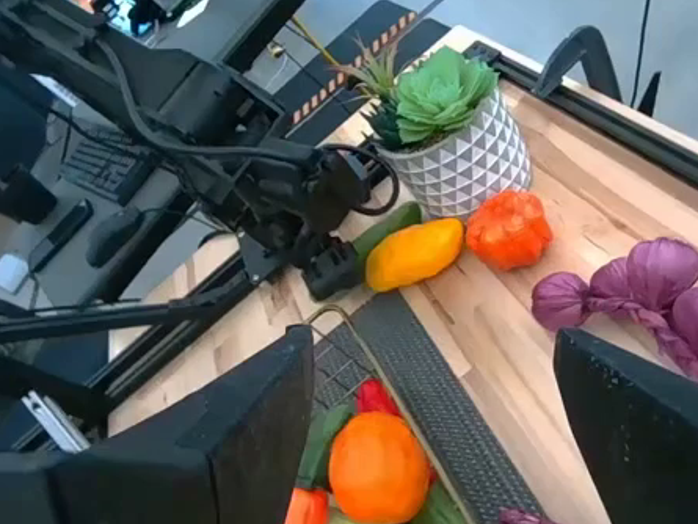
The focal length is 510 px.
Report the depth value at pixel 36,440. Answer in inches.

I'd estimate 31.4 inches.

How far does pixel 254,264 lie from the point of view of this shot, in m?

Pixel 254,264 sits about 0.704 metres away.

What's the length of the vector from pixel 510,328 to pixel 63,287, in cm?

About 80.9 centimetres, straight-line.

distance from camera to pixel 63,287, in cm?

93.9 centimetres from the camera.

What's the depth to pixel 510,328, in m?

Close to 0.456 metres.

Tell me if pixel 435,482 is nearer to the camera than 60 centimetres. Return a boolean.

True

